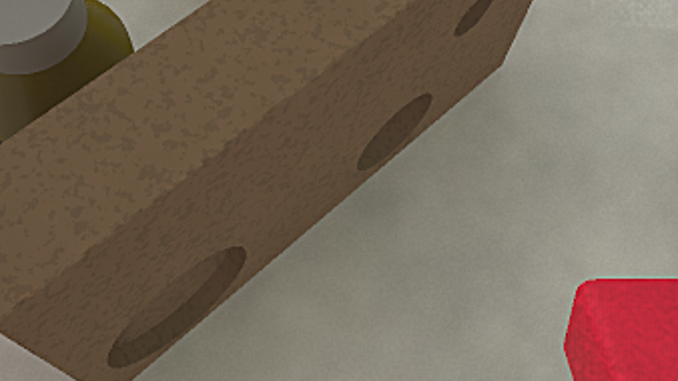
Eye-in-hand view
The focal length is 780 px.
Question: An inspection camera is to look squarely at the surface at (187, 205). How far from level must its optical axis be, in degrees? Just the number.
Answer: 0

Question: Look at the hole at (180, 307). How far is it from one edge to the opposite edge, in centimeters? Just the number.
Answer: 4.9

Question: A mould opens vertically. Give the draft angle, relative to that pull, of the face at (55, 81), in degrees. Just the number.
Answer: 26

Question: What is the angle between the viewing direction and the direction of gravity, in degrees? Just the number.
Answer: 22

